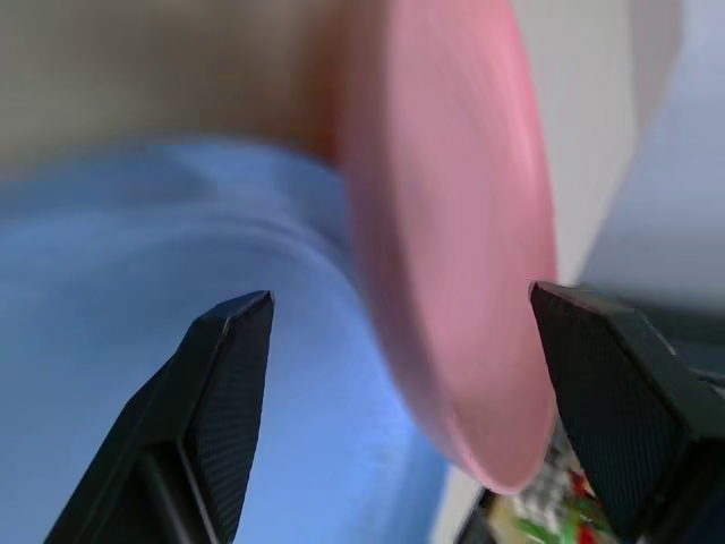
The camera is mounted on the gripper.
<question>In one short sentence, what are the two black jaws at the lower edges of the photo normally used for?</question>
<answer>They are used for gripping and holding objects.</answer>
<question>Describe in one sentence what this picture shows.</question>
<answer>A close, blurry view from a gripper shows a pink dish tilted on its edge between two black jaws, with a large round blue dish beside it and some colourful clutter in the lower right.</answer>
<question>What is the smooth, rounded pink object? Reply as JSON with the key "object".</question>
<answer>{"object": "a plate or shallow dish"}</answer>
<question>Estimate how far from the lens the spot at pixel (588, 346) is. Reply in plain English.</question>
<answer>The camera sees the spot at pixel (588, 346) at a depth of 80mm.</answer>
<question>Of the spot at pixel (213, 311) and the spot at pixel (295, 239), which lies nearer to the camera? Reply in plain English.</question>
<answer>In the depth comparison of the spot at pixel (213, 311) and the spot at pixel (295, 239), the closer one is the spot at pixel (213, 311).</answer>
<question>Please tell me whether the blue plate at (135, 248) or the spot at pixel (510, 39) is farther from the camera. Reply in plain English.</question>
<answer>Of the blue plate at (135, 248) and the spot at pixel (510, 39), the one farther from the camera is the spot at pixel (510, 39).</answer>
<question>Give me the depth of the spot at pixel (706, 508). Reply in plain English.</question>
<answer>Relative to the camera, the spot at pixel (706, 508) sits at a depth of 59mm.</answer>
